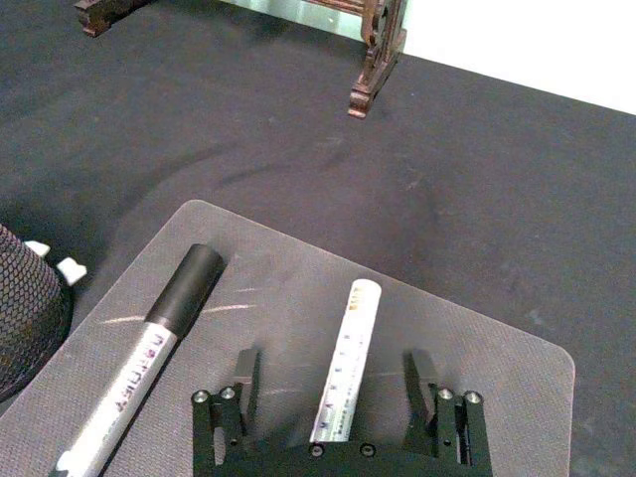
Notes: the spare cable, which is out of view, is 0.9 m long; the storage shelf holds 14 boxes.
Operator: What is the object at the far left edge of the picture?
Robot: It is a dark mesh container, only partly in view.
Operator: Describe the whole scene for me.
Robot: Two marker-like pens, one with a black cap and one with a white end, lie on a dark grey mat with the jaws of a black gripper at the bottom of the view. The mat rests on a black cloth-like surface, with part of a dark mesh container on the left. The feet of a dark brown stand are visible at the top.
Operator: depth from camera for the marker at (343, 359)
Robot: 17.4 cm
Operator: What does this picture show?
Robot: It shows a black gripper over a dark grey mat with two pens on it, with a mesh container and part of a brown stand nearby.
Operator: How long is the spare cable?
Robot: The spare cable is 0.9 m long.
